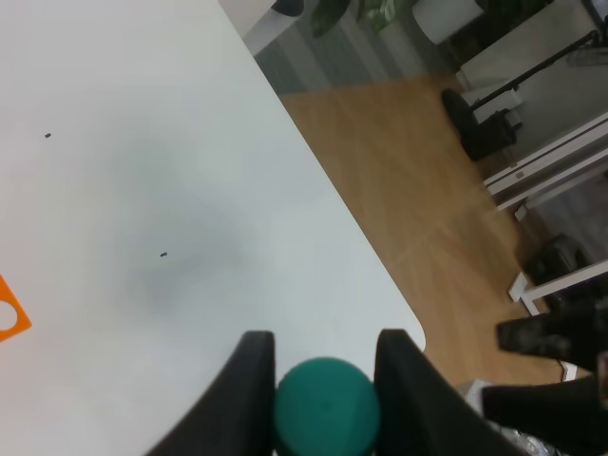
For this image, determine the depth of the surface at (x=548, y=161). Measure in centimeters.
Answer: Depth: 255.0 cm.
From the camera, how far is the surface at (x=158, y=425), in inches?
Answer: Depth: 15.2 in.
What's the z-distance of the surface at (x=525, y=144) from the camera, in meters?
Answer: Close to 2.734 m.
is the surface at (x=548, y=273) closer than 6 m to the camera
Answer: Yes.
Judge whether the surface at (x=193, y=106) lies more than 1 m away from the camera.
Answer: No.
